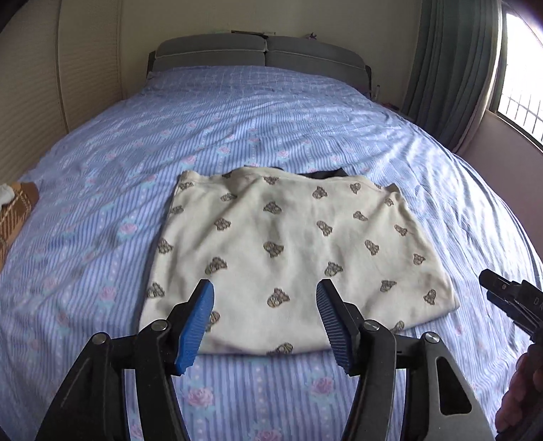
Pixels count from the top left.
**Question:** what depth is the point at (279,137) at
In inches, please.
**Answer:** 16.4 in

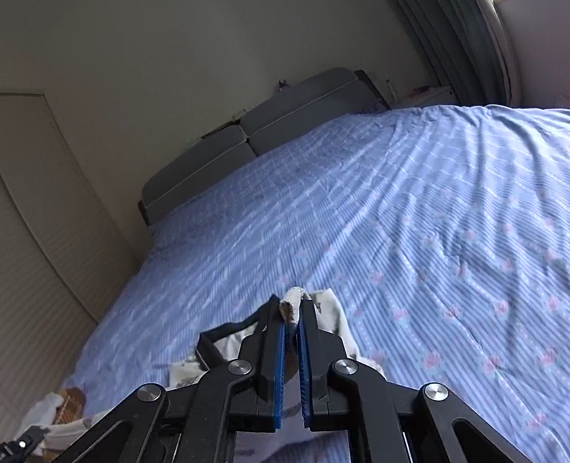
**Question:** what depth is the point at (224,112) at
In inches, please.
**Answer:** 82.0 in

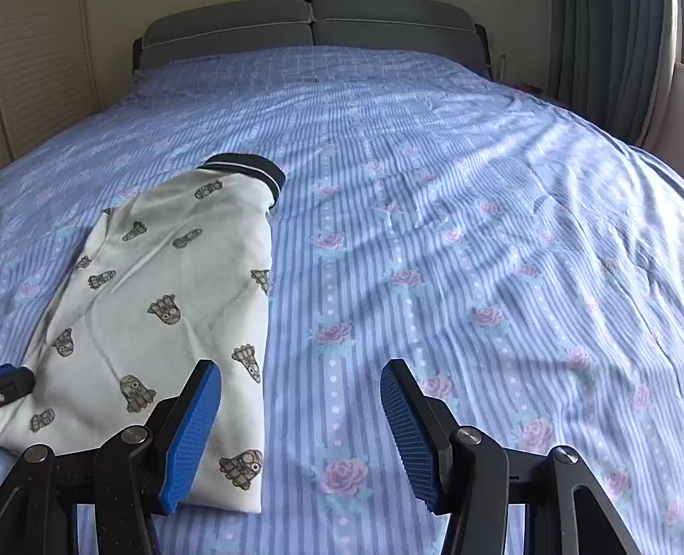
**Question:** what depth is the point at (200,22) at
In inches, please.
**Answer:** 52.5 in

